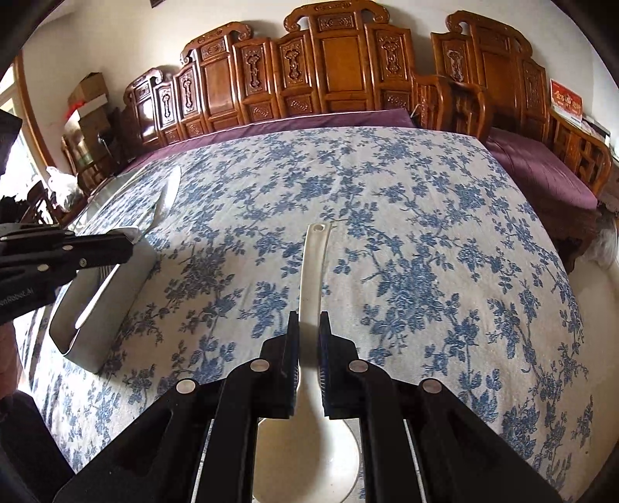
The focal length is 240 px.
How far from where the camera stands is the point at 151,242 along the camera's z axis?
33.0 cm

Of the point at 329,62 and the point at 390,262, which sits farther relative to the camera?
the point at 329,62

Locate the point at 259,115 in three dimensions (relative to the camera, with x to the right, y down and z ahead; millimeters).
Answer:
(-262, -789, 1103)

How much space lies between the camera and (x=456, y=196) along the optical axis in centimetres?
28.1

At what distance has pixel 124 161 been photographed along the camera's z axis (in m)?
1.34

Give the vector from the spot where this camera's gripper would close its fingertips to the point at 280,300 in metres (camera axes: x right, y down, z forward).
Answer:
(-0.027, 0.000, 0.092)

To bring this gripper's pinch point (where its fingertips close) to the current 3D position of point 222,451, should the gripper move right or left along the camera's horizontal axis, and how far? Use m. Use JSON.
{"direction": "left", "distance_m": 0.022}

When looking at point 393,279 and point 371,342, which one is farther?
point 393,279

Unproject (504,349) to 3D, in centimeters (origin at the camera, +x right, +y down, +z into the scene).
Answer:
(17.0, 7.6, 14.3)

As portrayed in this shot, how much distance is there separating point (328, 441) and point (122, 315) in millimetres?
282

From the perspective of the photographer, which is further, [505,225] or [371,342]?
[505,225]

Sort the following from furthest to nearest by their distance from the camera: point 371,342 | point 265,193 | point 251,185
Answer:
1. point 251,185
2. point 265,193
3. point 371,342

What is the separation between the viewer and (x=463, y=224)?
0.801ft

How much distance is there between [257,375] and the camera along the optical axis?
73mm

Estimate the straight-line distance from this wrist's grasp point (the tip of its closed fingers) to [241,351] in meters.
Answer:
0.10

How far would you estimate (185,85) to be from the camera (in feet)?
3.43

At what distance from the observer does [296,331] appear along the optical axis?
10.3cm

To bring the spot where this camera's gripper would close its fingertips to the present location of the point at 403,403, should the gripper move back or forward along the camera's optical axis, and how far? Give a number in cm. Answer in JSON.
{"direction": "back", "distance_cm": 6.4}

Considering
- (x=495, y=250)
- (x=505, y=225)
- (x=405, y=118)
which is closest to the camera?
(x=495, y=250)

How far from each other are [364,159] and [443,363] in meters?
0.34

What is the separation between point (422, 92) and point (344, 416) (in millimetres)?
991

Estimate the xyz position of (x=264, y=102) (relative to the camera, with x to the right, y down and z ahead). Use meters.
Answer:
(-0.232, -0.843, 1.047)

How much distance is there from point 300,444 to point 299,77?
51.50 inches

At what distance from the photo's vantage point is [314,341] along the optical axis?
0.362ft

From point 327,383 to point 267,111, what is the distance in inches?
52.34

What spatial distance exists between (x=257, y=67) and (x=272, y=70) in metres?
0.09

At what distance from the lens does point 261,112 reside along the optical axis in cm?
109.0
